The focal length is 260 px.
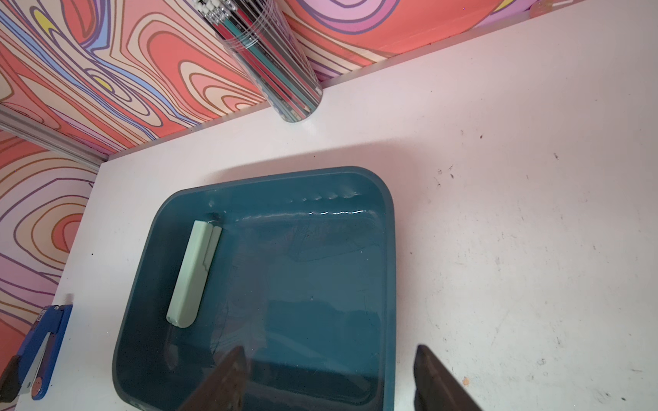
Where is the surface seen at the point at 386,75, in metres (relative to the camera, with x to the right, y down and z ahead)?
(0.087, -0.182, 0.393)

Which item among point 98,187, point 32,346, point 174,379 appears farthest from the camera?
point 98,187

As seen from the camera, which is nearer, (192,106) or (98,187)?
(192,106)

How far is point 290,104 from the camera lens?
1.330ft

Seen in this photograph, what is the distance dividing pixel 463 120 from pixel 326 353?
12.04 inches

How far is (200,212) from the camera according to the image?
1.360ft

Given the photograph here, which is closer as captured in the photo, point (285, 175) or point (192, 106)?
point (285, 175)

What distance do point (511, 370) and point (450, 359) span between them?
0.049 metres

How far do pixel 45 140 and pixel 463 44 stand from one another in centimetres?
90.3

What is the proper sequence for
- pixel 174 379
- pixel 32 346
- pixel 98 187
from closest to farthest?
1. pixel 174 379
2. pixel 32 346
3. pixel 98 187

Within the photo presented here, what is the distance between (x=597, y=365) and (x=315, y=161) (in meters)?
0.352

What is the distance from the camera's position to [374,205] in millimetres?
314

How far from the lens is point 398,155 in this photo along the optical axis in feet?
1.108

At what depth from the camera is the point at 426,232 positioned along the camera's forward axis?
0.289 meters

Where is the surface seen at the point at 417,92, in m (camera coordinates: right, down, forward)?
(0.123, -0.145, 0.360)

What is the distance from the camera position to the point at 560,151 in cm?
26.4

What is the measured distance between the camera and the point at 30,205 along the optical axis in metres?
0.602

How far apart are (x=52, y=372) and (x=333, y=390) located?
563 millimetres

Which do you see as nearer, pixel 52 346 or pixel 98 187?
pixel 52 346

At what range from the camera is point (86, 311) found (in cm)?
48.8

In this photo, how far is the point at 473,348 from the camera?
23.5 cm

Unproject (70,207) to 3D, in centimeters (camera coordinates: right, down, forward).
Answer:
(-64.9, 0.5, 65.9)

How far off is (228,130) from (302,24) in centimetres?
22.4
